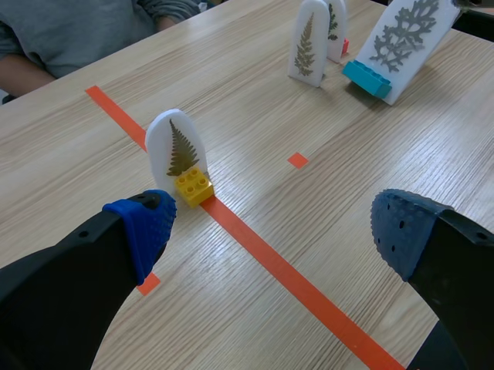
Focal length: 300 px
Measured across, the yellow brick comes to 3.4 cm.
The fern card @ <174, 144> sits 30.4 cm from the camera.
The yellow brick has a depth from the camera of 33.0 cm.
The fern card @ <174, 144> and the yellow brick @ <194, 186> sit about 5.2 cm from each other.
